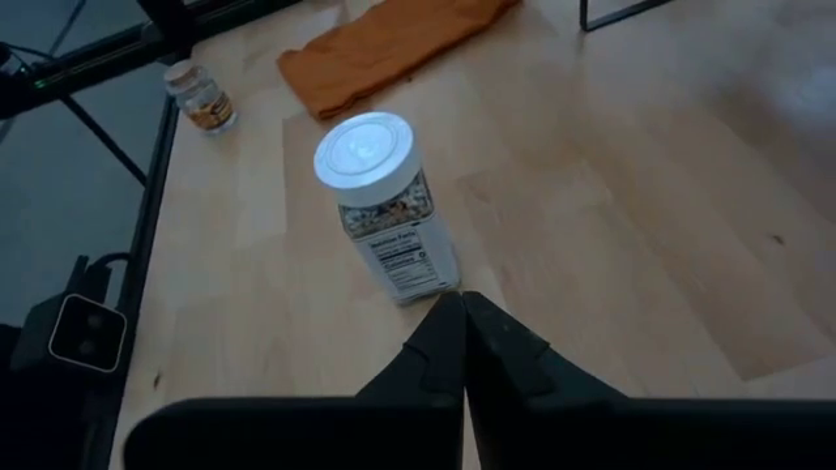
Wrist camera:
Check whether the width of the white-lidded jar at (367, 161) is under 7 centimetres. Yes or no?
yes
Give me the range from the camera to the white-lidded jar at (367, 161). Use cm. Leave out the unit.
17.6
